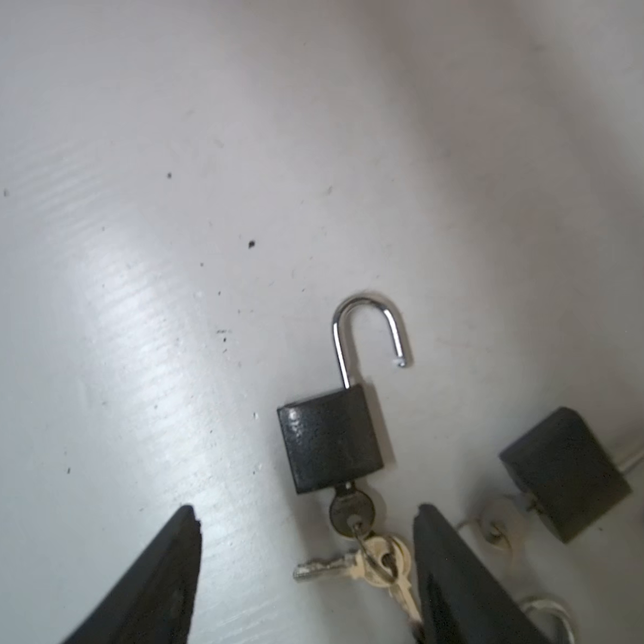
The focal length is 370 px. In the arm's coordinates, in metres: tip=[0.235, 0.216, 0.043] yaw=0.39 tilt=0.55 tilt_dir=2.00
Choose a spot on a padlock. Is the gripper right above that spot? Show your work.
Padlock: pixel (324, 425)
Spot straight below the gripper: (306, 483)
Gap right in the image ≈ 0.006 m
Gap up in the image ≈ 0.018 m
Image right, in the arm's axes = (cos(yaw), sin(yaw)) = (cos(0.39), sin(0.39)) = (0.925, 0.380)
Image up, in the arm's axes = (-sin(yaw), cos(yaw)) = (-0.380, 0.925)
Move = gap right × image right + gap up × image up = 0.006 × (0.925, 0.380) + 0.018 × (-0.380, 0.925) = (-0.001, 0.019) m
Target = tip + move = (0.235, 0.216) + (-0.001, 0.019) = (0.234, 0.235) m
Distance to move = √((-0.001)² + 0.019²) = 0.019 m
Lined up (within 0.02 m)? 0.019 < 0.02, so yes
